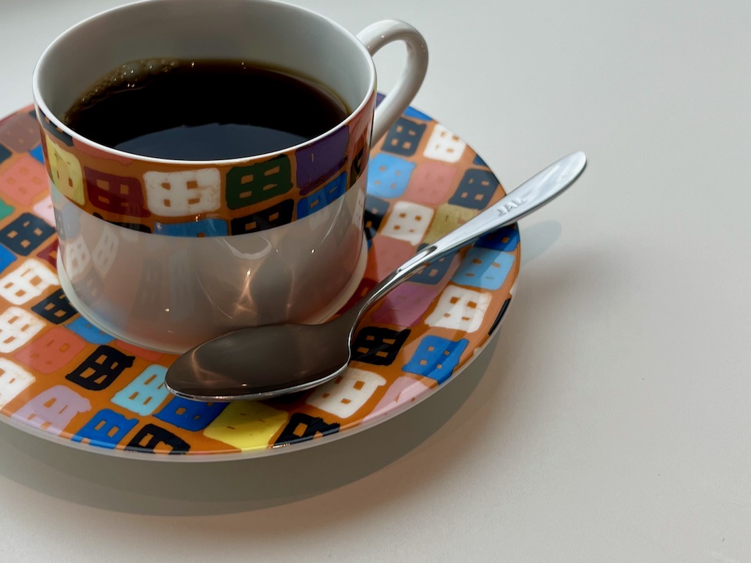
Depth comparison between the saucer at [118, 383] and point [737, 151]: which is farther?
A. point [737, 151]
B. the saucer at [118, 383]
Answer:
A. point [737, 151]
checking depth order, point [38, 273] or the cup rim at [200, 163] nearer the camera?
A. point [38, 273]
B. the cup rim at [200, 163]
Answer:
B. the cup rim at [200, 163]
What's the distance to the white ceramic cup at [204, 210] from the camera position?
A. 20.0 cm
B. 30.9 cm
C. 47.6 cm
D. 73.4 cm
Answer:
B. 30.9 cm
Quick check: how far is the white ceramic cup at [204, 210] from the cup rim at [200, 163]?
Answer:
1.3 cm
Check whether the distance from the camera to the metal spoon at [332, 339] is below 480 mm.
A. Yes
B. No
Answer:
A. Yes
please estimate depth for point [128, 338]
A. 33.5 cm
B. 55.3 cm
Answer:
A. 33.5 cm
